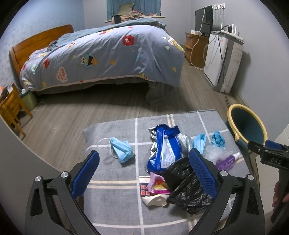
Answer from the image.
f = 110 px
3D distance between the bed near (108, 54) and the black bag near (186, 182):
0.772m
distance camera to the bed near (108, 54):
0.616m
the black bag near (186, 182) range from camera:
0.191m
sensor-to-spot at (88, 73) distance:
0.713m
